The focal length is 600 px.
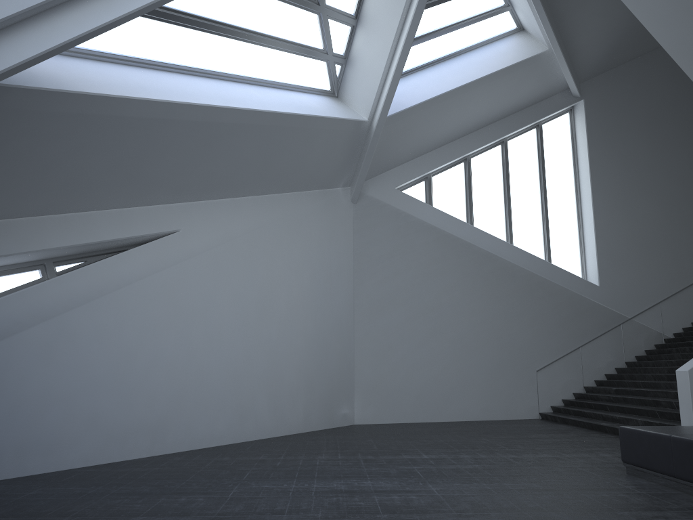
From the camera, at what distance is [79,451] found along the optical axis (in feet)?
26.6

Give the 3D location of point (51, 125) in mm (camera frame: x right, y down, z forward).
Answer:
(-3673, -1670, 7463)

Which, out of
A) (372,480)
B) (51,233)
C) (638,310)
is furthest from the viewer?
(638,310)

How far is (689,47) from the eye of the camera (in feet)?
35.0

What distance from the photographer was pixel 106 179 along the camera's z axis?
346 inches

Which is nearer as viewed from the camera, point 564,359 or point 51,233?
point 51,233

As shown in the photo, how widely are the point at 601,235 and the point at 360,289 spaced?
788 cm

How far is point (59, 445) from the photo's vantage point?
7860 mm

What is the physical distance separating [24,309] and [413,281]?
32.8 feet

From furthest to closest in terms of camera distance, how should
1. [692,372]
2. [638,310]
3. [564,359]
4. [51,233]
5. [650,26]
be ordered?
1. [638,310]
2. [564,359]
3. [650,26]
4. [692,372]
5. [51,233]

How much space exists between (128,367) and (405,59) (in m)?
8.15

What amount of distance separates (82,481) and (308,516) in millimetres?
3342

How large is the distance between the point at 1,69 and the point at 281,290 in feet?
23.7

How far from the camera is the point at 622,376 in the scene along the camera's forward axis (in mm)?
16060

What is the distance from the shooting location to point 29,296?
7.80 m

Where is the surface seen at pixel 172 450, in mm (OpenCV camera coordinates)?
(-2759, 3028, 9540)

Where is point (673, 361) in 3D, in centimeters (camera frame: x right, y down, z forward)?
(814, 252, 1493)

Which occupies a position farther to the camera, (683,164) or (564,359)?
(683,164)

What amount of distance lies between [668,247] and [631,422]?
8677 millimetres

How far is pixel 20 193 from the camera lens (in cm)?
779

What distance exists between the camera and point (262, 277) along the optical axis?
11996 mm

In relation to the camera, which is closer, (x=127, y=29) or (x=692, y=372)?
(x=127, y=29)

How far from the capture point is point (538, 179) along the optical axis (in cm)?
1834
